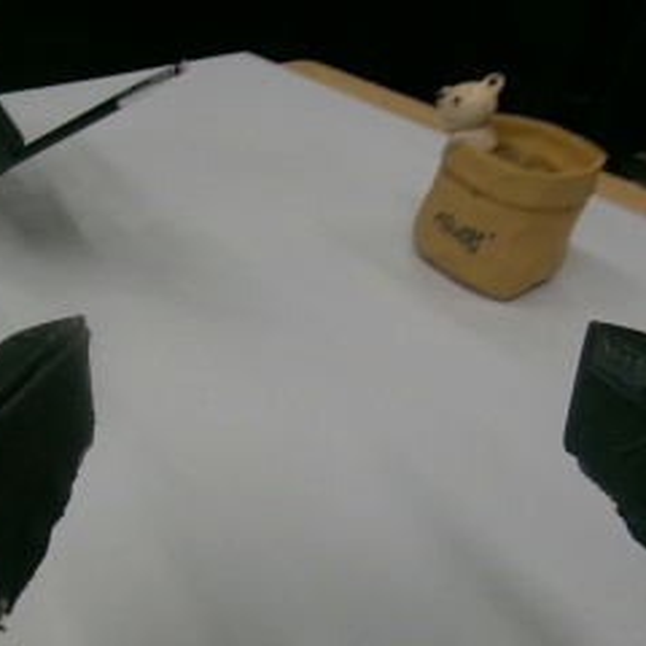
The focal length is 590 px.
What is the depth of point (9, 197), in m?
0.395
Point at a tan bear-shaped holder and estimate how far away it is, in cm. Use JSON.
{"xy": [515, 181], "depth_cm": 28.1}
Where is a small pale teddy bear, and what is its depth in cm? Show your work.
Location: (467, 100)
Endpoints: (467, 139), (471, 80)
Span in pixels = sqrt((471 - 467)^2 + (139 - 80)^2) = 59 px
Real span ≈ 2.9 cm
Distance from the camera = focal length * real span / span in pixels = 590 * 2.9 / 59 = 29.0 cm
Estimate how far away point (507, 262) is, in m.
0.304
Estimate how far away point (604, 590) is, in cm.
19.8
